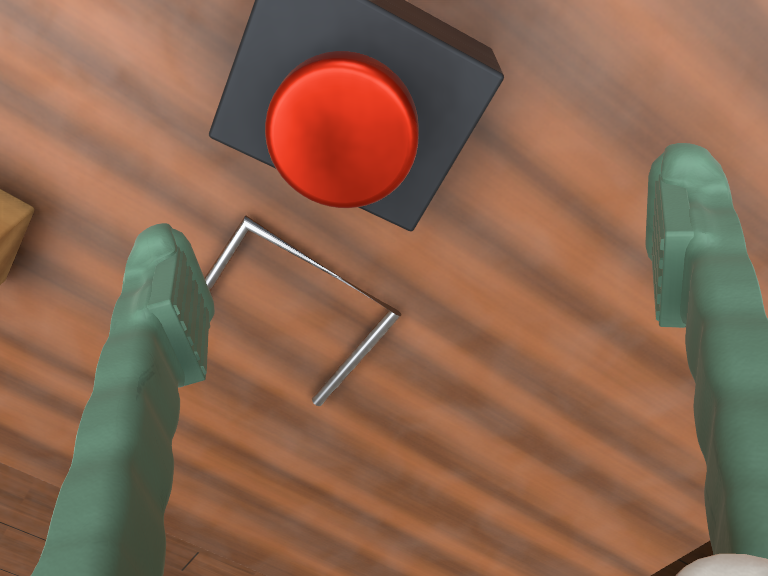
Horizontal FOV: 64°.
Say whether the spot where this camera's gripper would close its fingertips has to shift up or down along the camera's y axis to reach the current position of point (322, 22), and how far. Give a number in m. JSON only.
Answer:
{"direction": "up", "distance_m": 0.087}

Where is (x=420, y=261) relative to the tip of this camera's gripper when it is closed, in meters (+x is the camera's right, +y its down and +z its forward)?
(0.012, 0.000, 0.175)

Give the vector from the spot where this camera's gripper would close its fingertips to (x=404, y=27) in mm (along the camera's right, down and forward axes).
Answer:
(-1, -85, 61)

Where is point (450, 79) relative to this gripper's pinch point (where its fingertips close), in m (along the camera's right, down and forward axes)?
(0.018, -0.069, 0.071)

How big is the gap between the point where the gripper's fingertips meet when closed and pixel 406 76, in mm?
100

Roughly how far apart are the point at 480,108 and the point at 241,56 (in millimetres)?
98

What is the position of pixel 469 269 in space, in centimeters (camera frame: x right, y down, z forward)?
(4.9, -1.1, 35.3)

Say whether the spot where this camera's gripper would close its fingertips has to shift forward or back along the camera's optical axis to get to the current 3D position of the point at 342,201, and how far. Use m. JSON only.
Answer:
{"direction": "forward", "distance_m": 0.059}

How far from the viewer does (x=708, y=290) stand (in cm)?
11.4

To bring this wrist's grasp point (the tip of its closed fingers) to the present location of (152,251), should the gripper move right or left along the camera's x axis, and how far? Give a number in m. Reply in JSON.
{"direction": "left", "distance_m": 0.070}

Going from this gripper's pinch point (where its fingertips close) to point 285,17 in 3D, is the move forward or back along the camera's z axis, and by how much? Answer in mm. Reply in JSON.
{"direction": "forward", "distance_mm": 61}

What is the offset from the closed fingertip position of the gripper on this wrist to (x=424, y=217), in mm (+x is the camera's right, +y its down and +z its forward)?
(14, -24, 160)

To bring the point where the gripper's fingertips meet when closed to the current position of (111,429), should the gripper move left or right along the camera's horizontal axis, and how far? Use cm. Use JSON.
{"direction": "left", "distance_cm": 5.8}

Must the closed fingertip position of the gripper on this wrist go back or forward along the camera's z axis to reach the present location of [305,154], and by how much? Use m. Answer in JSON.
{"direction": "forward", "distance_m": 0.050}

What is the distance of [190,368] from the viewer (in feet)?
0.51

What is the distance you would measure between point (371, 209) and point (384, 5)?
8.4 cm

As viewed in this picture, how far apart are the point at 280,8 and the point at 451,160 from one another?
0.298ft

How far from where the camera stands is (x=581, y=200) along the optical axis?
32.6 cm

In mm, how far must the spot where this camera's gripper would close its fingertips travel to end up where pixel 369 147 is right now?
61

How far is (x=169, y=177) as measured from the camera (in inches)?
13.01
